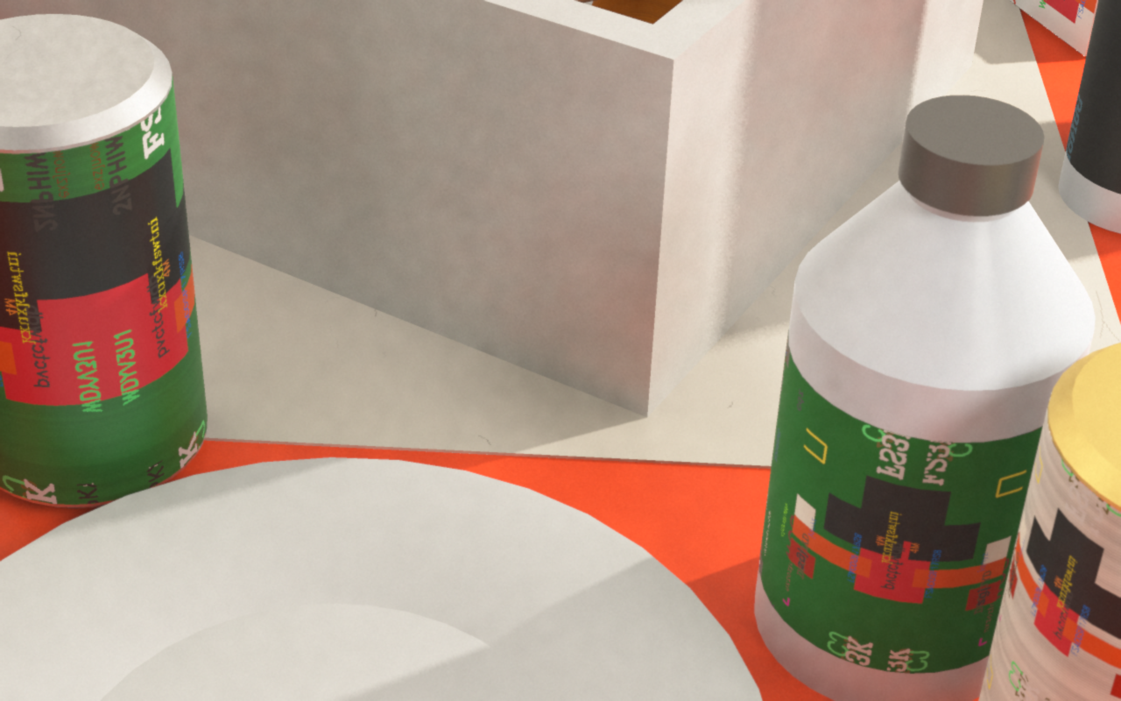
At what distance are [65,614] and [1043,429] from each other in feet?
0.813

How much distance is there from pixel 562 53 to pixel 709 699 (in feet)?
0.579

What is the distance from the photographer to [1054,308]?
16.95 inches

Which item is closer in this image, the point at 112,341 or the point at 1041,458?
the point at 1041,458

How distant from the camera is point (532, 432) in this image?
56.8cm

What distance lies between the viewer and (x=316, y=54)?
571 millimetres

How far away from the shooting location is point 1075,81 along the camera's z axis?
2.460ft

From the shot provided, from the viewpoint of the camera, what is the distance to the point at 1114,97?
640mm

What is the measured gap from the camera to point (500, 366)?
0.593 meters

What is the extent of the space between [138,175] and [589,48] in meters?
0.124

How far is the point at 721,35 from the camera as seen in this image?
1.723 ft

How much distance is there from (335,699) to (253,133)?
202mm

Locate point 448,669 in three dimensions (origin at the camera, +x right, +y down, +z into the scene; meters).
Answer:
(-0.028, 0.080, 0.488)

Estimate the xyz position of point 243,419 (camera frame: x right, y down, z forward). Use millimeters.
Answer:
(-93, 20, 569)

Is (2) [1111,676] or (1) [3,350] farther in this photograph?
(1) [3,350]

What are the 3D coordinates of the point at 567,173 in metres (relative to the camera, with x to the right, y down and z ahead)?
(0.002, -0.050, 0.543)

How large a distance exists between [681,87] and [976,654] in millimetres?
165

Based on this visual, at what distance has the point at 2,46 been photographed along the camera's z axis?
49.4 centimetres

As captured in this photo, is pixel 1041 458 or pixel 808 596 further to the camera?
pixel 808 596

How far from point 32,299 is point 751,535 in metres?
0.203

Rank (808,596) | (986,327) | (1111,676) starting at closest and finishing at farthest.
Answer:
(1111,676) → (986,327) → (808,596)

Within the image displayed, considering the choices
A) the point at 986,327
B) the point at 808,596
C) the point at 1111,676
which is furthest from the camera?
the point at 808,596

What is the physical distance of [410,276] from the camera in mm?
599
